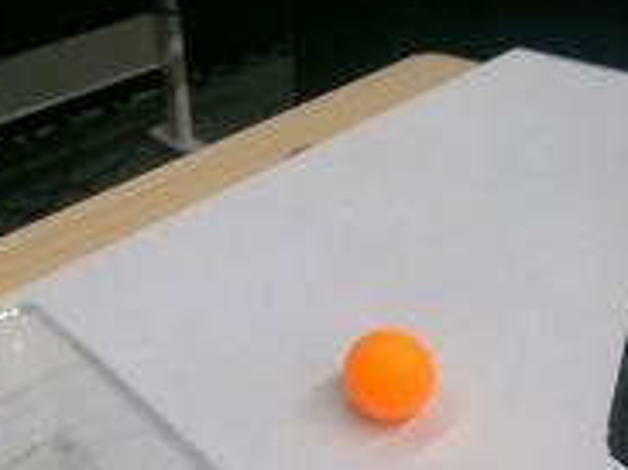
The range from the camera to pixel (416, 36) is 4.1 feet.
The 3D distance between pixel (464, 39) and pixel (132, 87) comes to 5.3 feet.
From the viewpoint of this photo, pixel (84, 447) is 1.1 feet away.
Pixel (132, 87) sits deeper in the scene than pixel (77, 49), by 1.8 feet.
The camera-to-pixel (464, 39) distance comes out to 3.7 feet.
